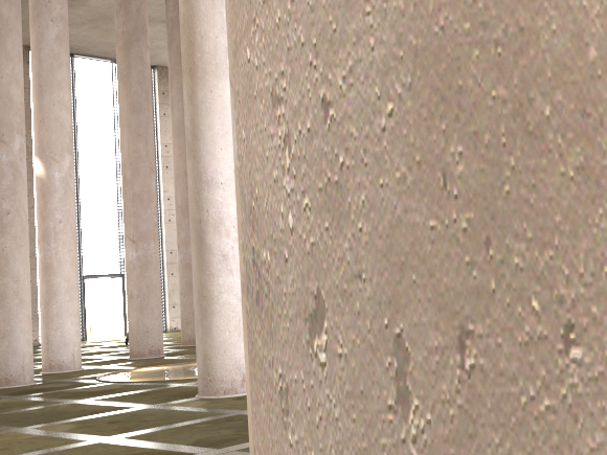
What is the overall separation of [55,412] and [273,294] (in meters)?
12.3

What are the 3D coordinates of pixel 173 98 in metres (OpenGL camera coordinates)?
(-3.65, 3.63, -26.43)

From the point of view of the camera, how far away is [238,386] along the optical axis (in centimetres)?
1307

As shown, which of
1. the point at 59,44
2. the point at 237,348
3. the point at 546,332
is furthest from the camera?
the point at 59,44

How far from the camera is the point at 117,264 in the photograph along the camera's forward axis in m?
35.6

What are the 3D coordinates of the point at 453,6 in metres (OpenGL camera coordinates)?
(0.17, 0.25, -1.03)

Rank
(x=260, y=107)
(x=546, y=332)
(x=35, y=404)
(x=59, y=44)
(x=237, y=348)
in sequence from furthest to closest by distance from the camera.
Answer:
(x=59, y=44) → (x=35, y=404) → (x=237, y=348) → (x=260, y=107) → (x=546, y=332)

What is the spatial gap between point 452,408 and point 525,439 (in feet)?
0.28

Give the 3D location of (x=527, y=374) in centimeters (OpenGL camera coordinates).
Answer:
(24, -16, -100)

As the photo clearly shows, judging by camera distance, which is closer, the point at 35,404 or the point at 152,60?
the point at 35,404

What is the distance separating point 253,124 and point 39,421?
1155 cm

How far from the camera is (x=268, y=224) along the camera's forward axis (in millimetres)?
1209

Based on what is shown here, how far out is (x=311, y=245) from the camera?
113 cm

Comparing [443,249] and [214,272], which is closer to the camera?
[443,249]

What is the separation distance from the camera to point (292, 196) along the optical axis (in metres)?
1.16

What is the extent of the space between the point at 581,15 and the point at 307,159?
1.20ft

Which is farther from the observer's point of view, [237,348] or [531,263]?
[237,348]

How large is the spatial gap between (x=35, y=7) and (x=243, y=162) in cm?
2041

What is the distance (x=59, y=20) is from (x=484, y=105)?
20607mm

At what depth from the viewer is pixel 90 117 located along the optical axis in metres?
35.0

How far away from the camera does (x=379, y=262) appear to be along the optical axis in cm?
106

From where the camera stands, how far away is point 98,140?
1387 inches

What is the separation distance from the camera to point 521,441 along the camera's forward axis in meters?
0.99
